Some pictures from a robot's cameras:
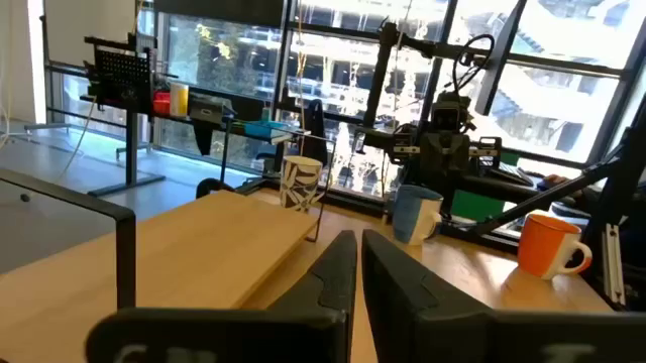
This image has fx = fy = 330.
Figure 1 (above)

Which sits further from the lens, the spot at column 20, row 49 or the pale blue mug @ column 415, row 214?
the spot at column 20, row 49
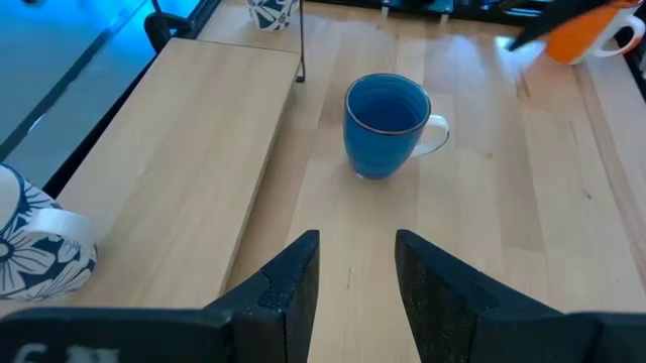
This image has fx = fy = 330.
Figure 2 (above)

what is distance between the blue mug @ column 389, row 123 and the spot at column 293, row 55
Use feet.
0.6 feet
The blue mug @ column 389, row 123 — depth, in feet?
1.2 feet
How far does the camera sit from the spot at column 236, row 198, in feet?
1.1 feet
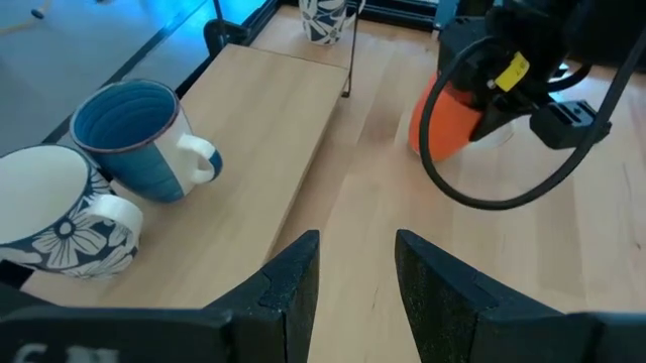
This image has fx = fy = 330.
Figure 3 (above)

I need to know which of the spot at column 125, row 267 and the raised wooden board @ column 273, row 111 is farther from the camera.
the raised wooden board @ column 273, row 111
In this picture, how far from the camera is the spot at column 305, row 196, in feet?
1.3 feet
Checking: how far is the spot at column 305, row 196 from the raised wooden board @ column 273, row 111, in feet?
0.4 feet
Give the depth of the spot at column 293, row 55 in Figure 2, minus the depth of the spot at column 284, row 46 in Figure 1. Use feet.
-9.8 feet
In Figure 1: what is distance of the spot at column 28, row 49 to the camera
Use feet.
11.3 feet
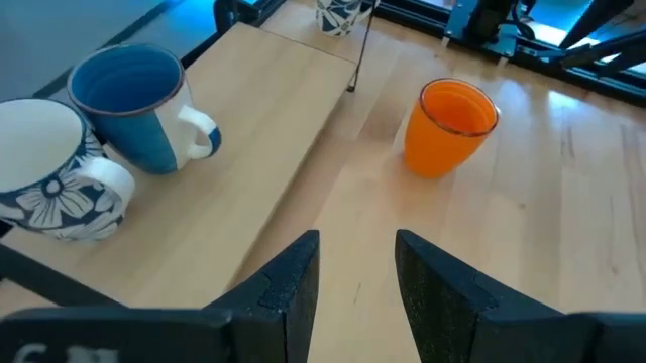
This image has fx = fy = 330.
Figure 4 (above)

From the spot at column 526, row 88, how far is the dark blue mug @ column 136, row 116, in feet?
1.9 feet
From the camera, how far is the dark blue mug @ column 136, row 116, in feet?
0.8 feet
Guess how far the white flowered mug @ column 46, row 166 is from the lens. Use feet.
0.7 feet
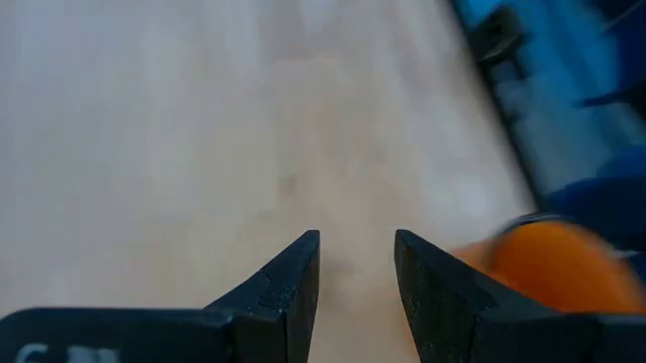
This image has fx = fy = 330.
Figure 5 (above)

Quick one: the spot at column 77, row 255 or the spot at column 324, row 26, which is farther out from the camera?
the spot at column 324, row 26
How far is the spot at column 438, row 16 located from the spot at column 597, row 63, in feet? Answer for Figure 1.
4.8 feet
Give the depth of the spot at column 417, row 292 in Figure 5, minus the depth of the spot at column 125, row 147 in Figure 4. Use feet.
-0.6 feet
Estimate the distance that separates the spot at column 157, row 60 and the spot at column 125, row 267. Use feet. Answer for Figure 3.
6.4 feet
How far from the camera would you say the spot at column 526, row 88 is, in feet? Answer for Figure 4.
1.8 feet
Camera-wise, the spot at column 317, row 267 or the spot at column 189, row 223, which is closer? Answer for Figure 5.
the spot at column 317, row 267
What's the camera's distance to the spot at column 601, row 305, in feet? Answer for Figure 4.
1.2 feet
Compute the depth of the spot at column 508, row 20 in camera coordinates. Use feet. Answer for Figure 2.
1.9 feet
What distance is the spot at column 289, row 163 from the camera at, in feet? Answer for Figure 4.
1.2 feet
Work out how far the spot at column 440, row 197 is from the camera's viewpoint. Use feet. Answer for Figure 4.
1.4 feet
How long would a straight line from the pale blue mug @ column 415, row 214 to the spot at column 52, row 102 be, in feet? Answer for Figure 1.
15.6 feet
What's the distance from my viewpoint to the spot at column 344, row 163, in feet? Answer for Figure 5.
0.9 feet
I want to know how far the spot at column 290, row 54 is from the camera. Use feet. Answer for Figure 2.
1.5 feet
